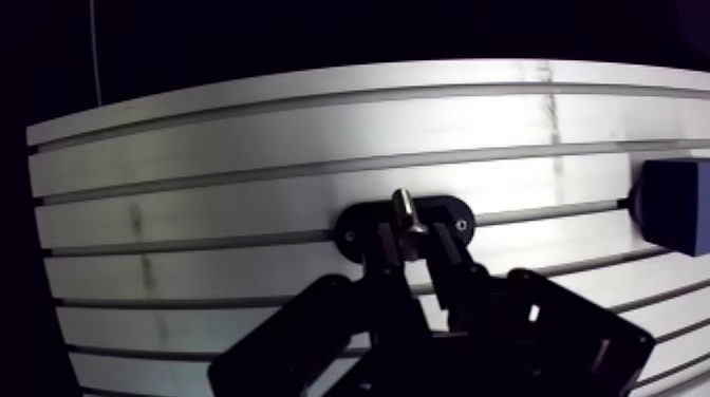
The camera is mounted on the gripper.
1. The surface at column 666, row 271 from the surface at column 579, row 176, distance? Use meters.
My estimate is 0.152 m.
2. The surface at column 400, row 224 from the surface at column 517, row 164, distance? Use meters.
My estimate is 0.161 m.
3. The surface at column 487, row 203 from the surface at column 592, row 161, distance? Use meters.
My estimate is 0.103 m.
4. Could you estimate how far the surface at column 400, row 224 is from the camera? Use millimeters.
180 mm, roughly.
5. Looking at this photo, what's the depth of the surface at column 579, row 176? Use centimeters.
I'd say 29.0 cm.
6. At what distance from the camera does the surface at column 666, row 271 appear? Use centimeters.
I'd estimate 29.8 cm.
